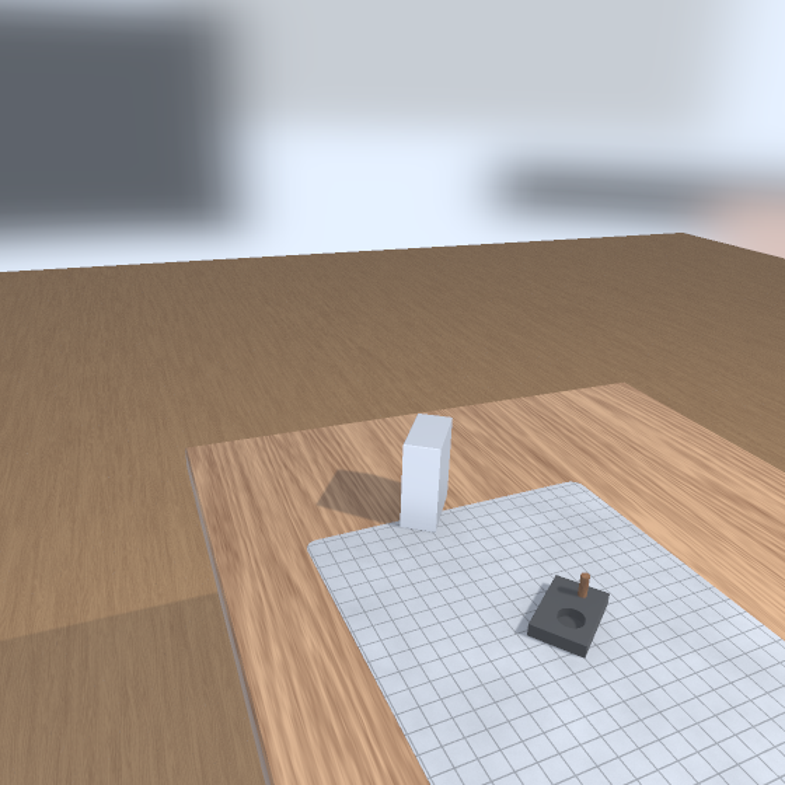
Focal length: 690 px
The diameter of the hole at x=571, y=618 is 2.3 cm.
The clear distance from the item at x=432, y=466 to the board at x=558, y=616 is 12.3 cm.
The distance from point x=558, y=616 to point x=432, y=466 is 17.0 cm.
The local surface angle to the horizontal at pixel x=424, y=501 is 90 deg.
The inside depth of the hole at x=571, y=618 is 0.8 cm.
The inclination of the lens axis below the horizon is 24 deg.
